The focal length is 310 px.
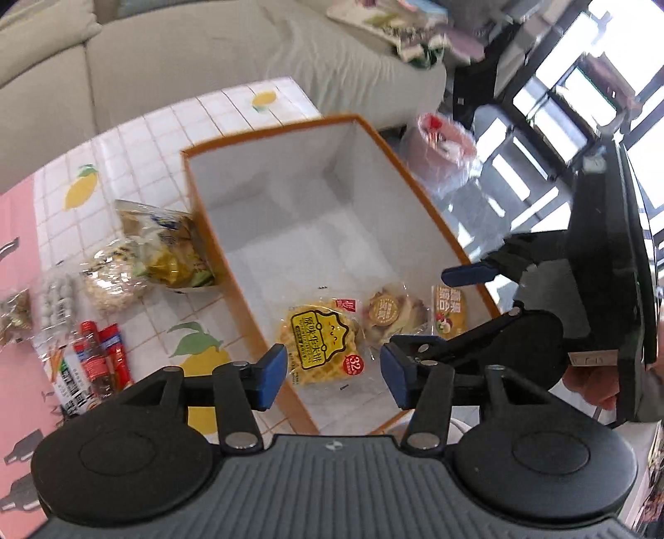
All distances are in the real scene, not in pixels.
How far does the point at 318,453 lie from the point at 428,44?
101.7 cm

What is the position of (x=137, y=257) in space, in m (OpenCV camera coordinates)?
(-0.185, -0.019, 0.249)

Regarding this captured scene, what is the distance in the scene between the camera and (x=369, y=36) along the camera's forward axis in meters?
0.692

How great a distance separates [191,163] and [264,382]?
9.60 inches

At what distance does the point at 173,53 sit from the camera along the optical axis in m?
0.449

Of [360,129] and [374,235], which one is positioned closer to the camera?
[360,129]

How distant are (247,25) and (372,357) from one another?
770 millimetres

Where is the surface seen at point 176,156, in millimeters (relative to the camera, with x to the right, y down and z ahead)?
(-220, -169, 369)

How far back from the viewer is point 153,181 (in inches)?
13.59

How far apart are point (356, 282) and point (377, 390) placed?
0.429 feet

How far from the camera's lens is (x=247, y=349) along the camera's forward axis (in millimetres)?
302

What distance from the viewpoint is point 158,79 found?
420mm

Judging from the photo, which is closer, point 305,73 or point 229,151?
point 229,151

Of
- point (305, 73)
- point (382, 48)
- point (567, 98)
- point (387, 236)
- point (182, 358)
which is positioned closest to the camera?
point (182, 358)

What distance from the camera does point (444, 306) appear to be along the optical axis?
29.5 centimetres

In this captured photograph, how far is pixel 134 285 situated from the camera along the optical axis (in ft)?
0.898

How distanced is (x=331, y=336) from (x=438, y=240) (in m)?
0.148

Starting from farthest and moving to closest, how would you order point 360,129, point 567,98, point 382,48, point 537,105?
point 537,105
point 567,98
point 382,48
point 360,129

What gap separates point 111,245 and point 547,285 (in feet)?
1.317

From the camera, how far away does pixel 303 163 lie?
0.369m

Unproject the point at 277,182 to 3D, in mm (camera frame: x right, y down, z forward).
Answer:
(-71, -121, 376)

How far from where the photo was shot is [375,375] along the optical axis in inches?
12.79

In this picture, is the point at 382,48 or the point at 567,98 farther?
the point at 567,98
